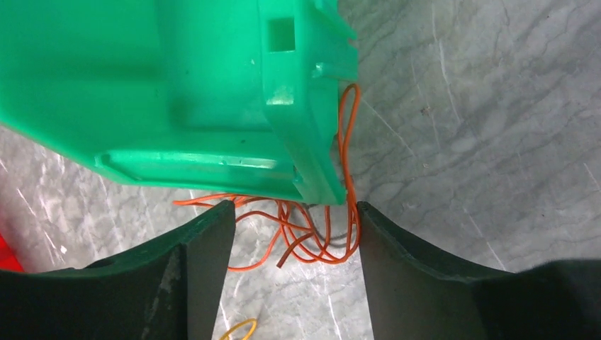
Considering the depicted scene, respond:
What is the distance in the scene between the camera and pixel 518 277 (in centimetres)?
3.9

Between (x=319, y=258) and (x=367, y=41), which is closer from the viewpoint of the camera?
(x=367, y=41)

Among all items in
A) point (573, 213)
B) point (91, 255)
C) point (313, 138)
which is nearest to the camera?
point (313, 138)

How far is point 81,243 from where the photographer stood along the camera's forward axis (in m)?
0.233

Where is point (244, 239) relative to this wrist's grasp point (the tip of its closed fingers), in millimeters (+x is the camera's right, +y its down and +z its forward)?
(-31, 23, 32)

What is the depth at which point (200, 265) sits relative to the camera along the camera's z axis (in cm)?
10.0

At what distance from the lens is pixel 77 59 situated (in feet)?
0.432

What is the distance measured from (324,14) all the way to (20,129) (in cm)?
12.2

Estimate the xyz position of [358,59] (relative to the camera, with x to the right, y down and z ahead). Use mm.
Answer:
(24, -49, 138)

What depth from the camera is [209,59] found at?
15.9 cm

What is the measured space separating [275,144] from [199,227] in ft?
0.155

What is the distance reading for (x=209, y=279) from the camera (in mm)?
109

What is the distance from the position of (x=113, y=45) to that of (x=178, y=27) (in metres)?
0.033

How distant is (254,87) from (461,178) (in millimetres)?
107

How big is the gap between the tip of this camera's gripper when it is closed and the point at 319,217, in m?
0.019

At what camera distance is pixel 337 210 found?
15.7 cm

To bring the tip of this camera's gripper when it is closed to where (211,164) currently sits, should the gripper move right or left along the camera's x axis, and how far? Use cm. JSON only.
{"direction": "left", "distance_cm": 3.3}

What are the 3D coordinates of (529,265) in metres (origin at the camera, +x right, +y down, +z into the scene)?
(0.098, 0.042, 0.134)

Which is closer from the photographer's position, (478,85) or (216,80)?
(478,85)

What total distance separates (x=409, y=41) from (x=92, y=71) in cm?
14.1

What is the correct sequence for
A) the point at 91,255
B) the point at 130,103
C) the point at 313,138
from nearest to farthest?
1. the point at 313,138
2. the point at 130,103
3. the point at 91,255

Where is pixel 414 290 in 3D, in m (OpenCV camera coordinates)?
(0.024, 0.027, 0.068)

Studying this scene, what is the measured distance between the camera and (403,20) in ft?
0.421

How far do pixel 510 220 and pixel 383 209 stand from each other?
54 mm

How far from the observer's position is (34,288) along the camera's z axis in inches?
1.69

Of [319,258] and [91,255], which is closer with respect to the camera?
[319,258]

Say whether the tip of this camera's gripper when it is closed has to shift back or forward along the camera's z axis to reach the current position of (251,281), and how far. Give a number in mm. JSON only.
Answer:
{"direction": "forward", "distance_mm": 37}
